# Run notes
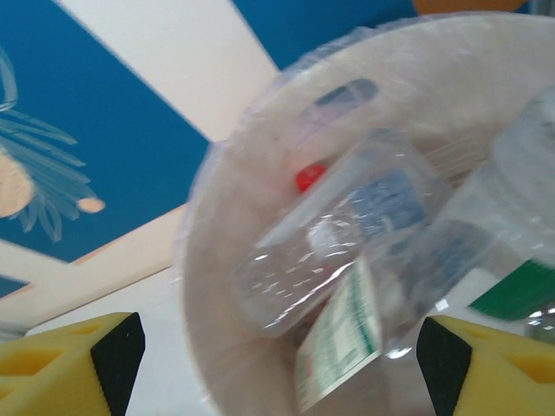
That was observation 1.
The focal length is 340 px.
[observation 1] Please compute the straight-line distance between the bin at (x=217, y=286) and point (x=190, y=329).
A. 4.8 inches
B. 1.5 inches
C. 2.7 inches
B. 1.5 inches
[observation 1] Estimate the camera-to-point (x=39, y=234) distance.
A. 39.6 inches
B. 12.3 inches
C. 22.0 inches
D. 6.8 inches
C. 22.0 inches
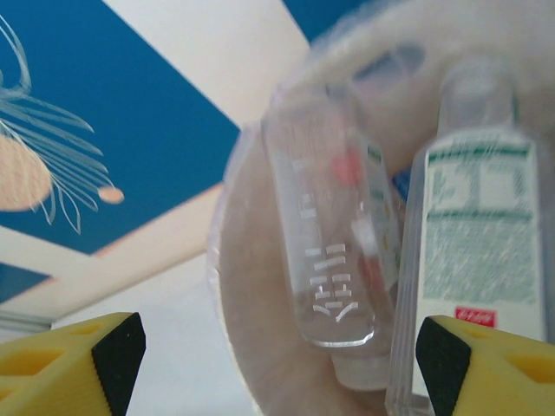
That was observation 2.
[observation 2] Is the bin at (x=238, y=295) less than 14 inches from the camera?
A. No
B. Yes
B. Yes
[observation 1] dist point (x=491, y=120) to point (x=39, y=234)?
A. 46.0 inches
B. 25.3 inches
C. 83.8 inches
B. 25.3 inches
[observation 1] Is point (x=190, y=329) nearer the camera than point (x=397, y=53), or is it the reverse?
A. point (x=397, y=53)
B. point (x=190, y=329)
B. point (x=190, y=329)
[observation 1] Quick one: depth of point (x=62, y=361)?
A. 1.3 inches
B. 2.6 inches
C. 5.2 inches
B. 2.6 inches
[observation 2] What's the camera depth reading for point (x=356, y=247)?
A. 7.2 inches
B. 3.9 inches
A. 7.2 inches
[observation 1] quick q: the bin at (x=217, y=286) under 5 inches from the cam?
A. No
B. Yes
A. No
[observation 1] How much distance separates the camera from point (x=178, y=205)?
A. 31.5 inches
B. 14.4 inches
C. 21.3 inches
C. 21.3 inches
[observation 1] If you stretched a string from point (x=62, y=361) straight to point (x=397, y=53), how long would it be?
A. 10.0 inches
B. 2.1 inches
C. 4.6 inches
A. 10.0 inches
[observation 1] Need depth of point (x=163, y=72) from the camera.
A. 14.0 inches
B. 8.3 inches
A. 14.0 inches
